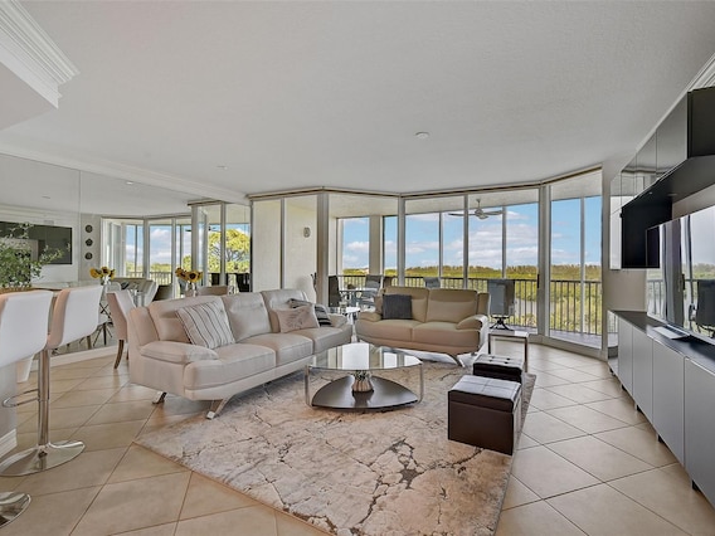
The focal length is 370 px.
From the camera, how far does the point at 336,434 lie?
269 cm

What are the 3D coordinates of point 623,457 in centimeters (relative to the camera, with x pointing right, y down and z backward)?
(174, 123, -235)

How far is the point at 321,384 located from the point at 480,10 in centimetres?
334

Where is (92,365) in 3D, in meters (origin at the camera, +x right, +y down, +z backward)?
(-3.24, 1.20, -4.70)

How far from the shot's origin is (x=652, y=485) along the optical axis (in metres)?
2.04

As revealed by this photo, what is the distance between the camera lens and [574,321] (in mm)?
5950

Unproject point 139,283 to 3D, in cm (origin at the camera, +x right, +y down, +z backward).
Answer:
(-349, 25, -611)

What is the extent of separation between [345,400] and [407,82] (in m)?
2.61

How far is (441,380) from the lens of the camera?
3926 mm

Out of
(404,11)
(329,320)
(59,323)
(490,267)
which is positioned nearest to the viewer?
(404,11)

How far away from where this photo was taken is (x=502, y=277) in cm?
645

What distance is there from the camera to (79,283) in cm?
505

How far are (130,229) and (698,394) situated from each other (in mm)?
7049

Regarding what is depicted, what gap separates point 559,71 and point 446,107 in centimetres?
90

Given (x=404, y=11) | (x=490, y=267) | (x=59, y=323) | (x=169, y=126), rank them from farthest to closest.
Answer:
(x=490, y=267) > (x=169, y=126) > (x=59, y=323) > (x=404, y=11)

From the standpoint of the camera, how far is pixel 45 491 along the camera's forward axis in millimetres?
2111

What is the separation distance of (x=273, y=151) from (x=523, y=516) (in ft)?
13.8

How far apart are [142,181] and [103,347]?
2407mm

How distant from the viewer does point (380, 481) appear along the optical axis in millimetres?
2103

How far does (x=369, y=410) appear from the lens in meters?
3.08

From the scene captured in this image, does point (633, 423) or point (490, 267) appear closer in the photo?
point (633, 423)

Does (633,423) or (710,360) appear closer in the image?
(710,360)
